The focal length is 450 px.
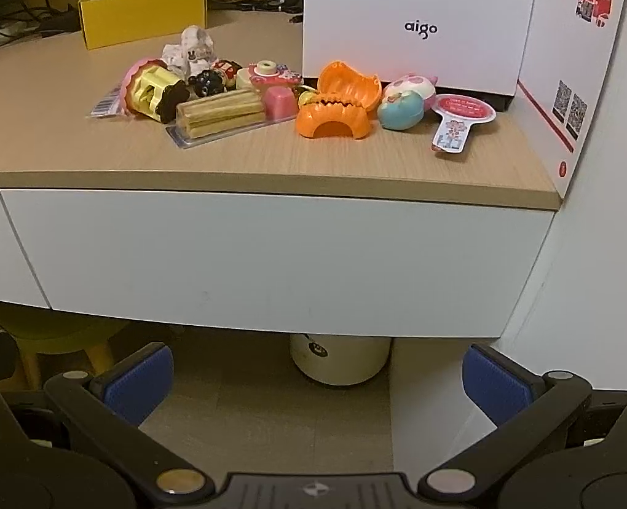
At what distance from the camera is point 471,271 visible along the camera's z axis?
374mm

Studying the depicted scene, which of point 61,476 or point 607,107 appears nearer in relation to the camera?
point 61,476

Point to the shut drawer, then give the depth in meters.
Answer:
(273, 254), 0.369 meters

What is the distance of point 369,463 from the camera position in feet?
3.112

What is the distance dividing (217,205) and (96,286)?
6.49 inches

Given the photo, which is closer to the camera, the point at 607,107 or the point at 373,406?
the point at 607,107

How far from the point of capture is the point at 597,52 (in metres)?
0.247

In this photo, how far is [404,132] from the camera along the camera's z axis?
37.9 centimetres

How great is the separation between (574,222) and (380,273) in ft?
0.541

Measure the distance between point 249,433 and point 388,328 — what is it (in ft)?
2.312

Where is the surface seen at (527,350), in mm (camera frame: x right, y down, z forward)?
(192, 89, 372)

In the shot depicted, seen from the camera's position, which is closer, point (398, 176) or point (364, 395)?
point (398, 176)

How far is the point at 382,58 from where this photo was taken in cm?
39.3

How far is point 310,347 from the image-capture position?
1021mm

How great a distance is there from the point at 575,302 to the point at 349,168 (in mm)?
199

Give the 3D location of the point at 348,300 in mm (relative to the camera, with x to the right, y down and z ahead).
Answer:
(31, 41, 404)

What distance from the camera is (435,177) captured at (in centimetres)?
32.7

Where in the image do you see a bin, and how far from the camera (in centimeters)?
(342, 355), 100.5 centimeters

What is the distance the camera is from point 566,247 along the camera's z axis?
314 mm

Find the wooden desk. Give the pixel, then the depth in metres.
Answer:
(2, 118), 0.407 metres
